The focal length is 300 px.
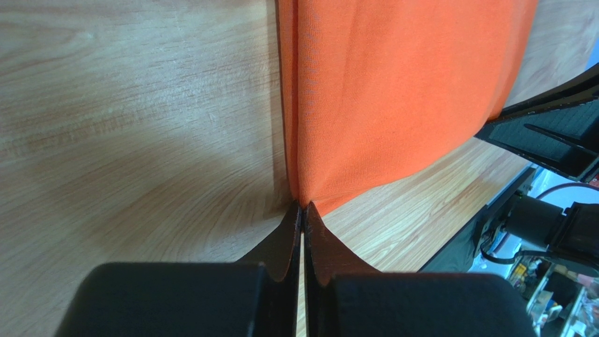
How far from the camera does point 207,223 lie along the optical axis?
12.1cm

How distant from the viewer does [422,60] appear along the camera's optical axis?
6.74 inches

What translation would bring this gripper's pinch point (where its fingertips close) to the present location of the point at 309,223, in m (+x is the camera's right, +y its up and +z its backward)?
(0.003, 0.000, 0.036)

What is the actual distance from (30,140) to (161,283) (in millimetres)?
73

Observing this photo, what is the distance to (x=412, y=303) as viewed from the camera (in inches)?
1.20

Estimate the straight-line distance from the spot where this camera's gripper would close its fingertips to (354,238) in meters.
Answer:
0.069

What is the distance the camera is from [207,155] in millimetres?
110

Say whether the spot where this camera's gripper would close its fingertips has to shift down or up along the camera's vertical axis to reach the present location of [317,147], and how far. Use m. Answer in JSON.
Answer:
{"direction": "up", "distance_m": 0.030}

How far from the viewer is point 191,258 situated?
0.400ft

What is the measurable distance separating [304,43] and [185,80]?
4.7 centimetres

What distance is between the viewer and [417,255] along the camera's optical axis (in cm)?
29.9

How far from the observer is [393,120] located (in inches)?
6.77

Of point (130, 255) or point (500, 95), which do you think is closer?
point (130, 255)

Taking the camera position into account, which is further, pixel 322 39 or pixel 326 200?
pixel 326 200

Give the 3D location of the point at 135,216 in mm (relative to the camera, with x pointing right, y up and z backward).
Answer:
(-56, -15, -101)

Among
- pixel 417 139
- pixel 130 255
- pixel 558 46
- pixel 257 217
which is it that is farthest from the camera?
pixel 558 46

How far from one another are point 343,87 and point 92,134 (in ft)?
0.319

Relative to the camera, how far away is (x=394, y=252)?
0.847ft

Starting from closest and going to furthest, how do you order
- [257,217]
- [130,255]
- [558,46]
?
[130,255], [257,217], [558,46]

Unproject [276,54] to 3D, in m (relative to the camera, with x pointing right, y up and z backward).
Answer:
(-0.010, 0.044, -0.114)

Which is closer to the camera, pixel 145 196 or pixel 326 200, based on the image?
pixel 145 196

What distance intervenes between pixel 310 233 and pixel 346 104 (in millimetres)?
68

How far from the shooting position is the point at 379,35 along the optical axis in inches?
5.50

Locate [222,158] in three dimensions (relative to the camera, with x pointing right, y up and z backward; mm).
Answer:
(-31, 5, -115)

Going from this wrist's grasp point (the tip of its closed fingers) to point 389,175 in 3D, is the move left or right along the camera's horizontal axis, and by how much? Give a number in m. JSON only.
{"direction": "right", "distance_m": 0.054}

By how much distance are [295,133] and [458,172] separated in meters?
0.221

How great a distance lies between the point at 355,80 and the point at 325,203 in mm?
64
